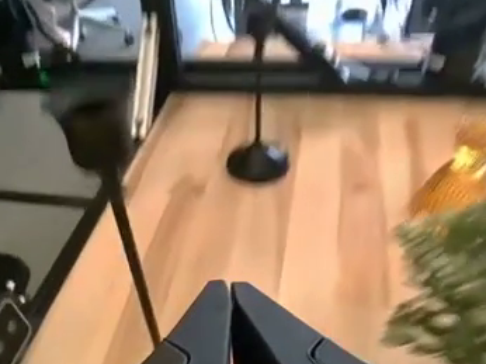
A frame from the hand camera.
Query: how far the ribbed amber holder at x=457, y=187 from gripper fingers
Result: Around 37.5 cm
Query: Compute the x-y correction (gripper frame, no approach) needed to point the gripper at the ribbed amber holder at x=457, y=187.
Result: Right by 22.0 cm and down by 5.1 cm
